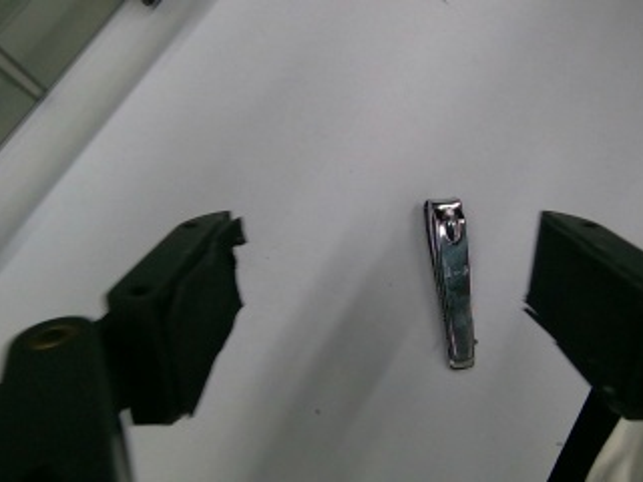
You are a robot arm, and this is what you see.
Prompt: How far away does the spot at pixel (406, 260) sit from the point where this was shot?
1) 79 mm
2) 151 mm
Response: 2) 151 mm

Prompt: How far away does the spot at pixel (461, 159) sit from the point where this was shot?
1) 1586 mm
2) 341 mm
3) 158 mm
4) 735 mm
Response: 3) 158 mm

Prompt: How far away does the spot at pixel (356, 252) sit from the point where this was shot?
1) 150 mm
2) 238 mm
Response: 1) 150 mm

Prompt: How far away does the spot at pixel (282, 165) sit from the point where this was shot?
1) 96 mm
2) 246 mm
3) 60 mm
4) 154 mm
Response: 4) 154 mm

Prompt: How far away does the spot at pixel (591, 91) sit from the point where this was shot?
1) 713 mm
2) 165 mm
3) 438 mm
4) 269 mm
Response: 2) 165 mm

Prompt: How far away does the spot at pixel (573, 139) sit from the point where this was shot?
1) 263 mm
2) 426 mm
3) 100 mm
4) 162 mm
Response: 4) 162 mm

